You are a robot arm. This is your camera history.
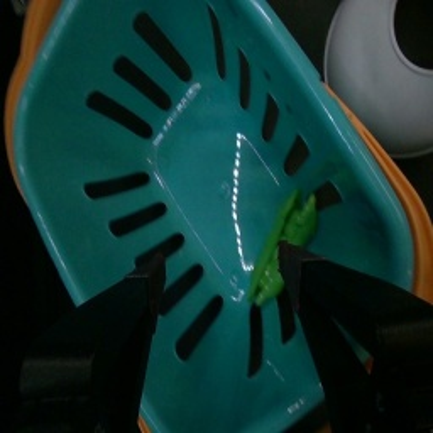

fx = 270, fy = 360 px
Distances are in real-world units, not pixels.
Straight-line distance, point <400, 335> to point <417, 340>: 0.2 inches.
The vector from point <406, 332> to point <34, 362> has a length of 4.0 inches.
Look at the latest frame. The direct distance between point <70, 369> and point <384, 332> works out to 3.3 inches.
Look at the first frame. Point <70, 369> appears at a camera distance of 2.7 inches.
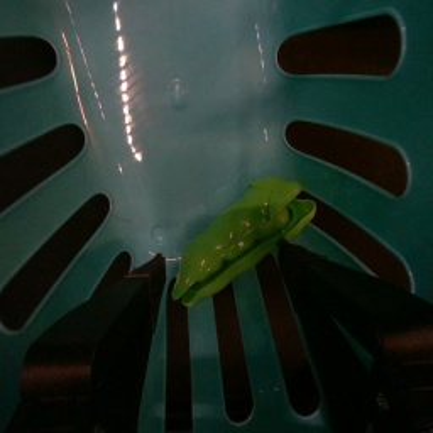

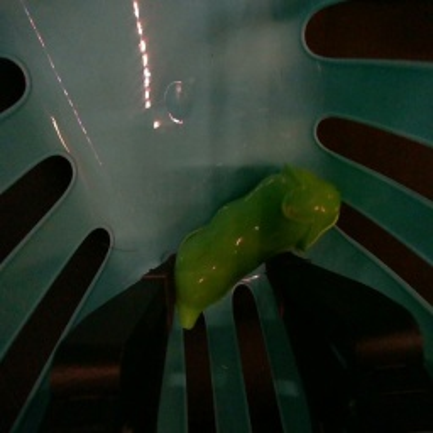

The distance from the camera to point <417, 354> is 2.8 inches.
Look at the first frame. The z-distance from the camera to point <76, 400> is 2.7 inches.
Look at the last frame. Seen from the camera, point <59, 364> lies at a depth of 2.7 inches.
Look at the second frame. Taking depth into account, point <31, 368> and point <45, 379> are 0.2 inches apart.
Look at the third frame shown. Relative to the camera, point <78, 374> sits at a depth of 2.7 inches.
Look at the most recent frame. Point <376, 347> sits 2.8 inches from the camera.
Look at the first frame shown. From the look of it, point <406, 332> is 2.8 inches from the camera.
